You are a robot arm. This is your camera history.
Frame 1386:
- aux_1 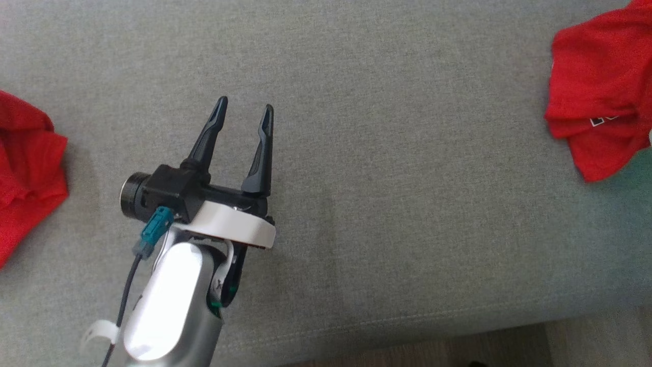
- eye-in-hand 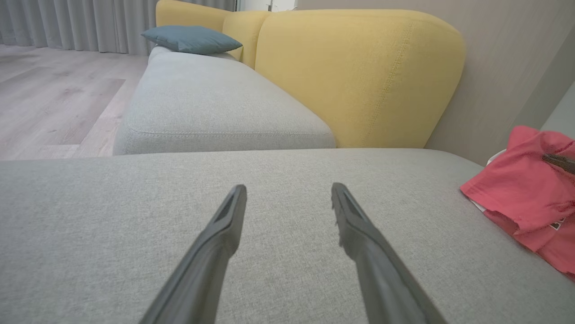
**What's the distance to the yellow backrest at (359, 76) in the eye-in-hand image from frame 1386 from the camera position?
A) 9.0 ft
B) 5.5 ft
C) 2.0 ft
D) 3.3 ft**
C)

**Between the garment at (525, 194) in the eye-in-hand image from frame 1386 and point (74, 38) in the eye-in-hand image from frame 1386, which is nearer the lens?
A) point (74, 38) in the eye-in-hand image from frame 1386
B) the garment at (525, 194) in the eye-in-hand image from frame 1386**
B)

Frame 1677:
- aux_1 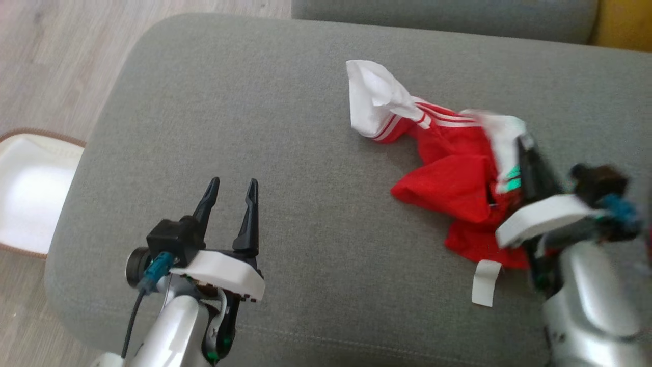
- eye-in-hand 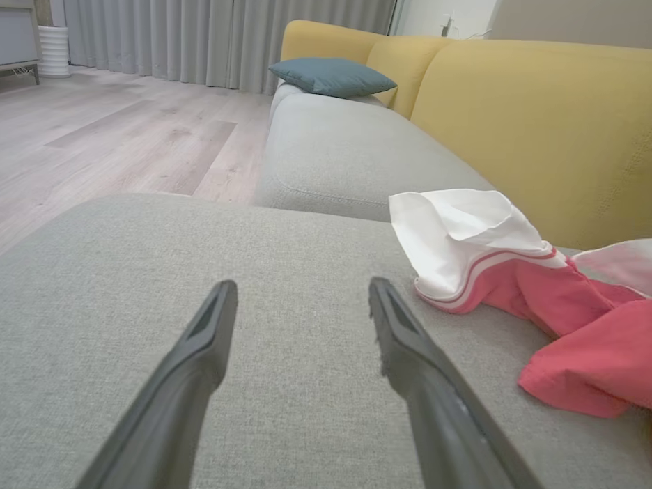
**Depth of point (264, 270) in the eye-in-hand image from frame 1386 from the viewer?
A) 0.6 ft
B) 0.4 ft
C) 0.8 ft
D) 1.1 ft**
A)

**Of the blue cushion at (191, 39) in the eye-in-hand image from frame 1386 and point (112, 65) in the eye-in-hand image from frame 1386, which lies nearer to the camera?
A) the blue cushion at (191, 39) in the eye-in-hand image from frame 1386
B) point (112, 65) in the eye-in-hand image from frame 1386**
A)

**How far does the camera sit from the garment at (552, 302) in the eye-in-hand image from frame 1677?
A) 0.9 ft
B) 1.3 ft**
A)

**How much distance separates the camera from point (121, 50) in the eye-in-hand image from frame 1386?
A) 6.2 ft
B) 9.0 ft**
B)

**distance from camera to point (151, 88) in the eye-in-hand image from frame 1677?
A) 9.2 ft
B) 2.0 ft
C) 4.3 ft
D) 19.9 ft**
A)

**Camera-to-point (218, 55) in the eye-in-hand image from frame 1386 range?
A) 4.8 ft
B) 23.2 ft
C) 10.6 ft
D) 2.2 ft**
A)

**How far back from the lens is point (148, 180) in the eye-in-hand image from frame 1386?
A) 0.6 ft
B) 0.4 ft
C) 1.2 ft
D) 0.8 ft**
D)

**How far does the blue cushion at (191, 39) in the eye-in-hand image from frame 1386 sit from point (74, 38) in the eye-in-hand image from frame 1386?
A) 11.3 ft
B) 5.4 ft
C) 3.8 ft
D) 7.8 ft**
D)

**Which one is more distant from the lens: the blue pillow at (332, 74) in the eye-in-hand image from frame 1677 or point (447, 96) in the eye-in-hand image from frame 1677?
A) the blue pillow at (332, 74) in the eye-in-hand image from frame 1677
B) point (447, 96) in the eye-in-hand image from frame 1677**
A)

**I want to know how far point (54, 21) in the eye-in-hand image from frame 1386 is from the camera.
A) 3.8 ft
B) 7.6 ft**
B)

